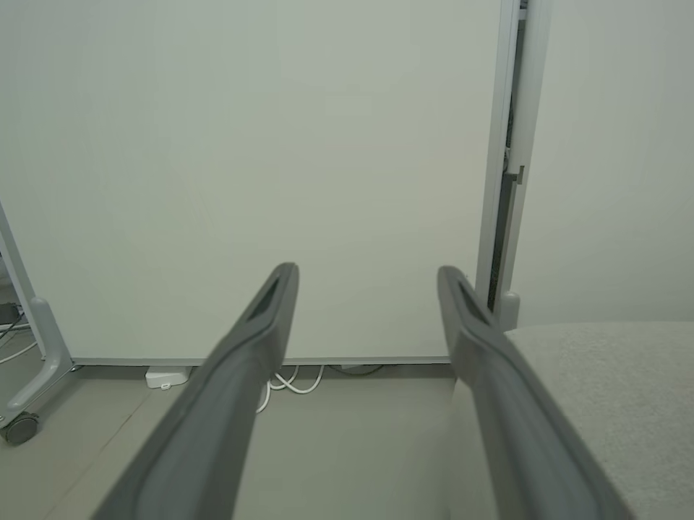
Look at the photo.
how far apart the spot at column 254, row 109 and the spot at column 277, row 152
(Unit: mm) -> 79mm
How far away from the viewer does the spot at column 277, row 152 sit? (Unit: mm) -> 637mm
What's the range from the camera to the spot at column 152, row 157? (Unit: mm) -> 660mm
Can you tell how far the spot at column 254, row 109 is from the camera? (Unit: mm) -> 612mm
